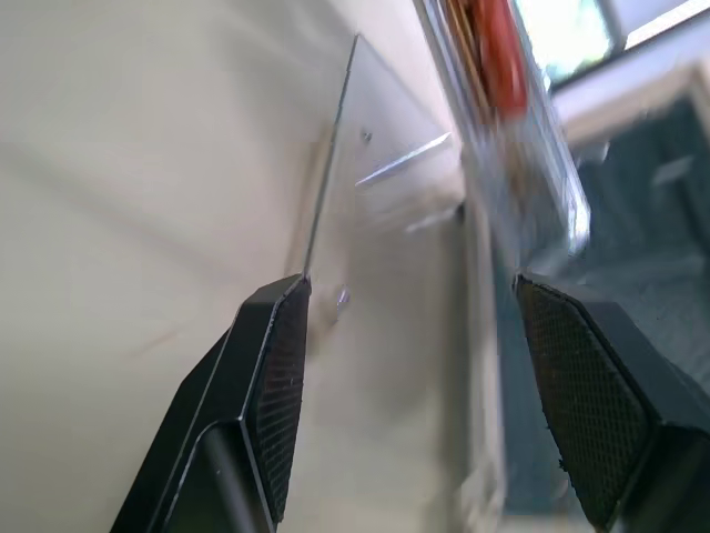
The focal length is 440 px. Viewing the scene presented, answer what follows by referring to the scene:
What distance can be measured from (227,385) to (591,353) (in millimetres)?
56

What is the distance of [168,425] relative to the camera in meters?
0.060

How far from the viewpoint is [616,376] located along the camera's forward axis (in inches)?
2.47

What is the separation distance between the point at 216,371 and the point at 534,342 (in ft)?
0.213

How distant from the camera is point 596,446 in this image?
67 mm

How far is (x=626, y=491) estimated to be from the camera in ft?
0.200

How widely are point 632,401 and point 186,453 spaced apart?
6.0 centimetres

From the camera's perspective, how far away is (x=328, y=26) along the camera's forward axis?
344 mm

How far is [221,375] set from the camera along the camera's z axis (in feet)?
0.213

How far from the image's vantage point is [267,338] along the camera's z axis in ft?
0.232

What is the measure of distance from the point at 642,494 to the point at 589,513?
0.043 ft

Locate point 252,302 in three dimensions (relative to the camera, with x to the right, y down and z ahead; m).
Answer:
(-0.017, 0.006, 0.078)

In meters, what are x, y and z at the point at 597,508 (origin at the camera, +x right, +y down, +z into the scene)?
(0.038, 0.037, 0.067)

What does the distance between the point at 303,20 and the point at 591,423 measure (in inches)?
13.09

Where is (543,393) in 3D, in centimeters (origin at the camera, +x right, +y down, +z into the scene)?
(3.8, 2.5, 8.6)

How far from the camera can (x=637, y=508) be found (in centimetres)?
6.1

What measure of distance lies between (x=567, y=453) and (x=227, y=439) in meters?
0.058

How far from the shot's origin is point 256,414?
6.2 centimetres
